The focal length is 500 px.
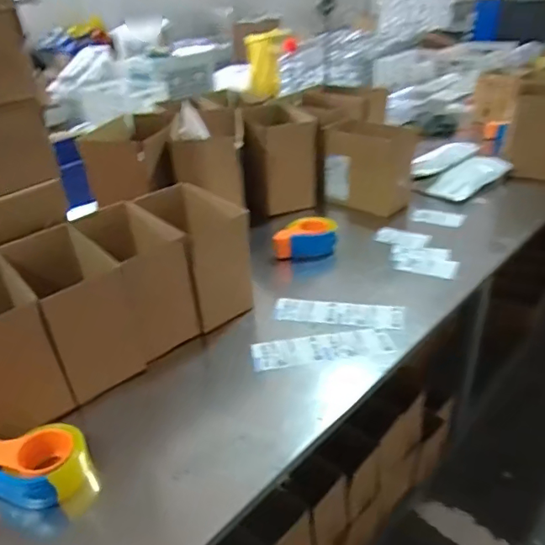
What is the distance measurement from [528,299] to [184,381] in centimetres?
154.9

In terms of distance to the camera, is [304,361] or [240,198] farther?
[240,198]

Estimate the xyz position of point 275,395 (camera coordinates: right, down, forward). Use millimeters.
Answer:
(5, 215, 871)

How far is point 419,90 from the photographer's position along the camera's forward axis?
248.8 centimetres

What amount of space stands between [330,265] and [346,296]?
27.5 centimetres

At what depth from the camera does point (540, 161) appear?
4.697 feet

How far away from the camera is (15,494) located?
0.681 meters

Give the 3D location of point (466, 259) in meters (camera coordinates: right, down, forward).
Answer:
(0.466, -0.031, 1.198)

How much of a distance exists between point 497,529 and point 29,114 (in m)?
1.622

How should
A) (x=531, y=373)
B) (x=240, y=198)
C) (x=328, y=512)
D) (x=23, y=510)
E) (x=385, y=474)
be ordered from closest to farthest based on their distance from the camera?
(x=23, y=510) → (x=328, y=512) → (x=385, y=474) → (x=240, y=198) → (x=531, y=373)

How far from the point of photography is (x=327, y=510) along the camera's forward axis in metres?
1.002

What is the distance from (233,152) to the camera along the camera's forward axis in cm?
125.3

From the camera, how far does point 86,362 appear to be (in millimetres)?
821

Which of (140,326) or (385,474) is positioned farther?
(385,474)

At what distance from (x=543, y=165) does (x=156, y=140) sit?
42.74 inches

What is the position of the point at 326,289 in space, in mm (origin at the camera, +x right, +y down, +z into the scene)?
(162, 52, 1490)

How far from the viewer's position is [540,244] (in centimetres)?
200.0

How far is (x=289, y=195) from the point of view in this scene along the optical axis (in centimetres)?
138.8

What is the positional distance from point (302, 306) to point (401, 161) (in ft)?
1.750

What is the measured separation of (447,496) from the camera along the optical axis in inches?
56.30

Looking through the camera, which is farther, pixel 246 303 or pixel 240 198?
pixel 240 198

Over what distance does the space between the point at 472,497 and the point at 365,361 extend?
0.823 m

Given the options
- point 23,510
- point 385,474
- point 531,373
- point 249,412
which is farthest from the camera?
point 531,373
